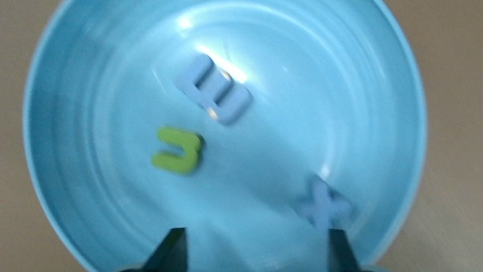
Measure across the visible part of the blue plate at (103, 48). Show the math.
True size ≈ 19.9 cm
Edge pixels: (46, 29), (406, 217)
Size in pixels = sqrt((406 - 46)^2 + (217 - 29)^2) = 406 px
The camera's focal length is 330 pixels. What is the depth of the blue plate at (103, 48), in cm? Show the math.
Depth = focal length * true size / size in pixels = 330 * 19.9 / 406 = 16.2 cm
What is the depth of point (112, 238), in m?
0.18
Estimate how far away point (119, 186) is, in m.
0.18
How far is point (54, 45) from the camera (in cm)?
16.1
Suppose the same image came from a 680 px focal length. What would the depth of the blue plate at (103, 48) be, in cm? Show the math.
Depth = focal length * true size / size in pixels = 680 * 19.9 / 406 = 33.3 cm
